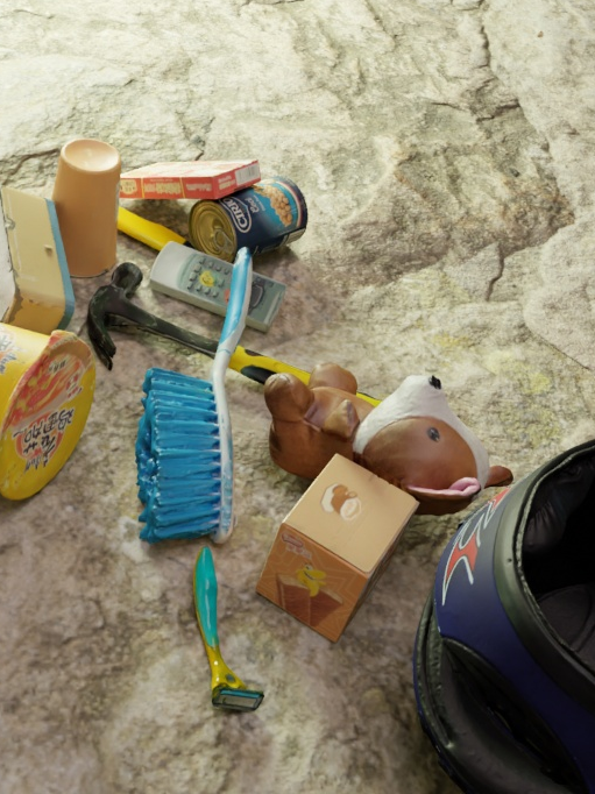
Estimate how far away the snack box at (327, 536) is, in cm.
84.0
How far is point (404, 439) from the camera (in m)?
0.831
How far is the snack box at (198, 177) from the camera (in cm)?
114.2
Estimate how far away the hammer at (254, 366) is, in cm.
101.3
